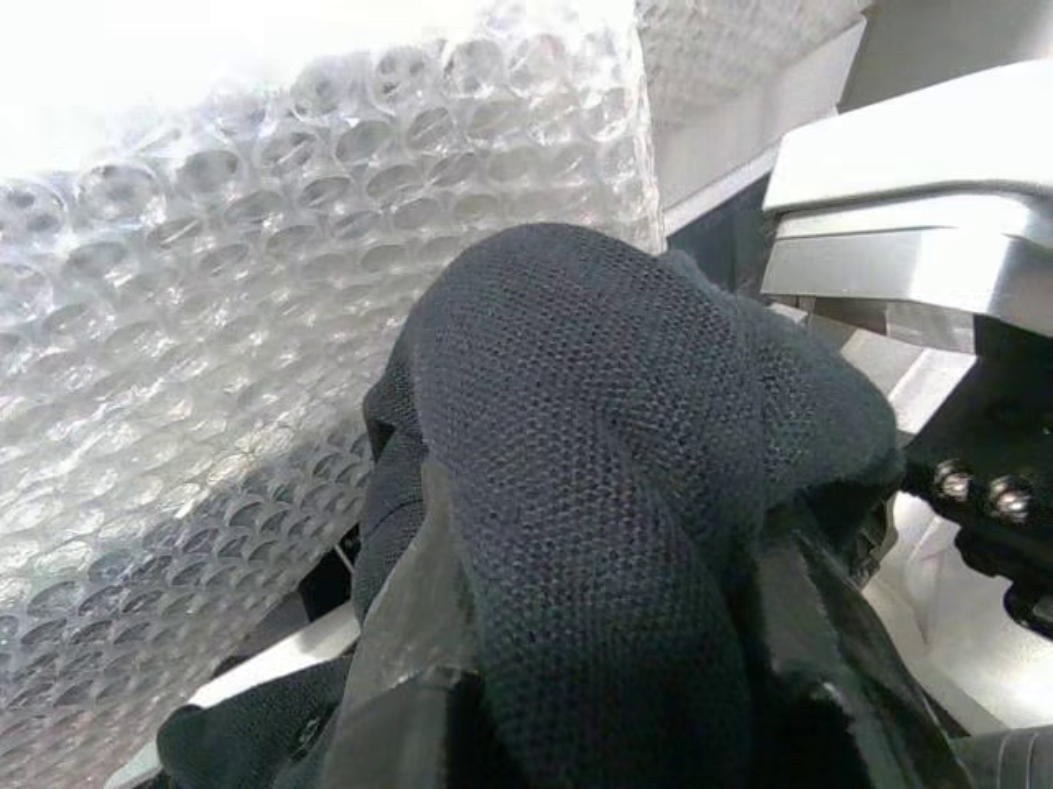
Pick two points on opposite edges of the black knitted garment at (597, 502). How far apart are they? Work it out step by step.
True size ≈ 4.5 cm
Opposite edges: (493, 716), (704, 285)
Size in pixels = √((704 − 493)² + (716 − 285)²) = 480 px
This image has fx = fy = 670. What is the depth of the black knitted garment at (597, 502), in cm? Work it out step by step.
Distance = focal length × true size ÷ size in pixels = 670 × 4.5 ÷ 480 = 6.3 cm
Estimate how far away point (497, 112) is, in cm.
10.1
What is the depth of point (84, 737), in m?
0.17
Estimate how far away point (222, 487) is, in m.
0.14
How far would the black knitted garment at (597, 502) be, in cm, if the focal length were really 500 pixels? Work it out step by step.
Distance = focal length × true size ÷ size in pixels = 500 × 4.5 ÷ 480 = 4.7 cm
